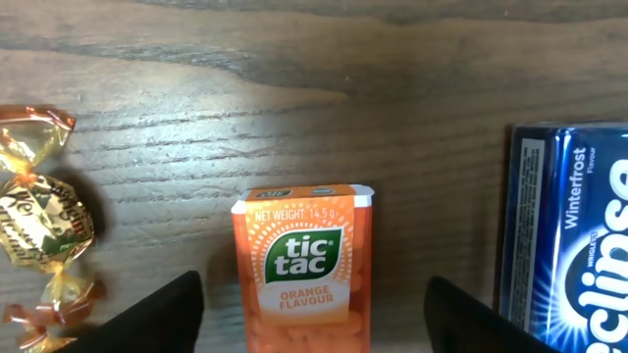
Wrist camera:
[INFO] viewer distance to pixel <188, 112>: 9.1 centimetres
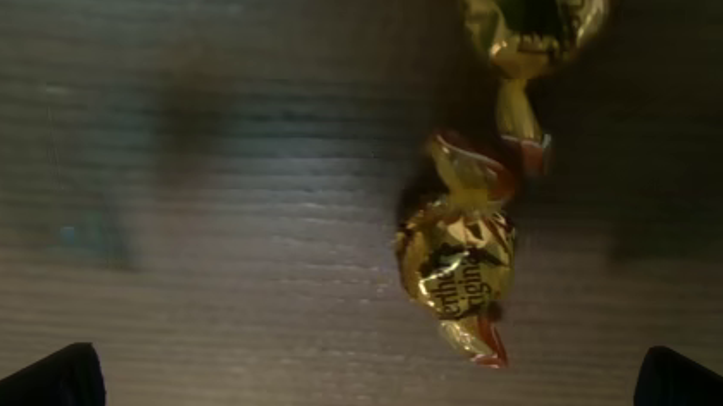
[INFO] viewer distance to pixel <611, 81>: 9.2 centimetres
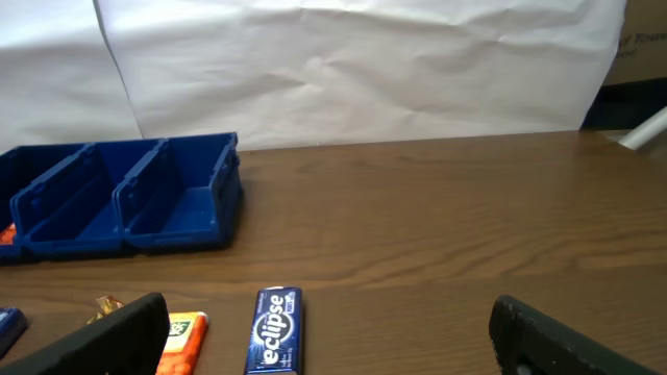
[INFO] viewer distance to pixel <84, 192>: 43.0 centimetres
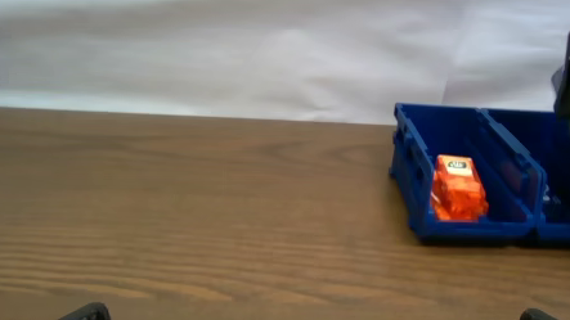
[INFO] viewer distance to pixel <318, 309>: 32.1 centimetres
